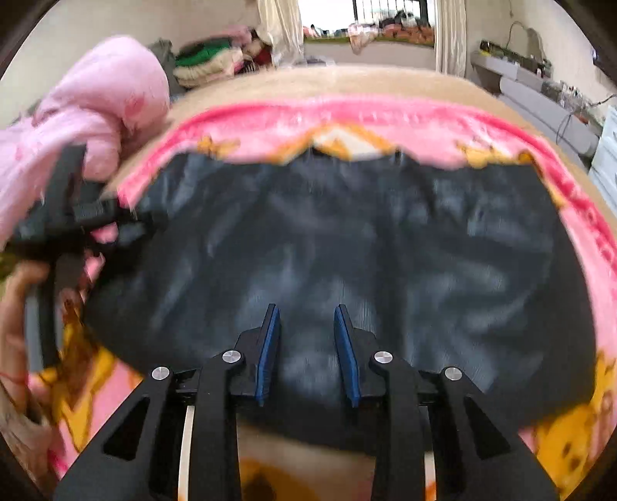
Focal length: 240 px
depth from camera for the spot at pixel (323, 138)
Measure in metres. 0.348 metres.
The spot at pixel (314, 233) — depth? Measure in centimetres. 14.9 centimetres.
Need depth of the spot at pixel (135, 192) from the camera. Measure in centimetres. 35.3 centimetres.
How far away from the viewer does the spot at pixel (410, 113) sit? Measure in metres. 0.394 metres.
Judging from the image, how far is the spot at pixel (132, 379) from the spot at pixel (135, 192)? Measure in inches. 14.3 inches.
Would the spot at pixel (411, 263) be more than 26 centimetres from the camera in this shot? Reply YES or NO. NO.
